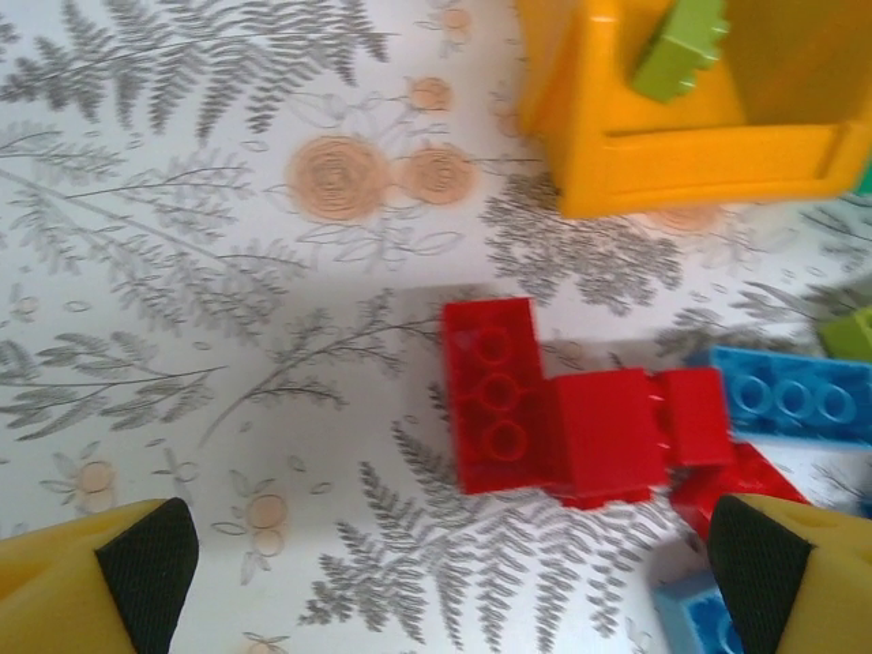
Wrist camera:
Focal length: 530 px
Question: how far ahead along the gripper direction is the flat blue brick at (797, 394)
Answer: 9.3 centimeters

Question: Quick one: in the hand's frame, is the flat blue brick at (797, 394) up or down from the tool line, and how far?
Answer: 3.4 centimeters down

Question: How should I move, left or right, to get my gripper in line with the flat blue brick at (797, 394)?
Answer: right

